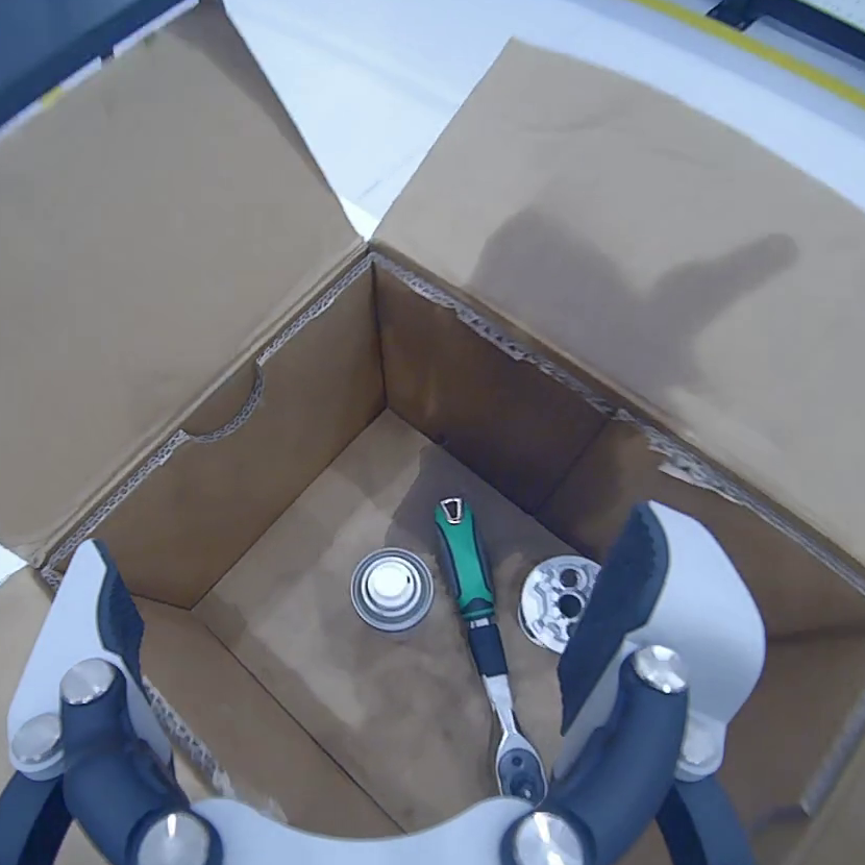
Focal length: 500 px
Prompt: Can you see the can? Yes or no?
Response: yes

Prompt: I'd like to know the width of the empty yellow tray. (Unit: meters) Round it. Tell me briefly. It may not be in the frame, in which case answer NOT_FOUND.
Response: NOT_FOUND

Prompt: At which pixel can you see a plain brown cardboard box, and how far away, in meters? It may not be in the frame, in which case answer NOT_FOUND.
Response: <78, 250>, 0.20m

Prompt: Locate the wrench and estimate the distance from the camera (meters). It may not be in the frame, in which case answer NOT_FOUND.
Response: <477, 615>, 0.33m

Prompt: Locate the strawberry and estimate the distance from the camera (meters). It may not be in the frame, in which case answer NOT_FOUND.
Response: NOT_FOUND

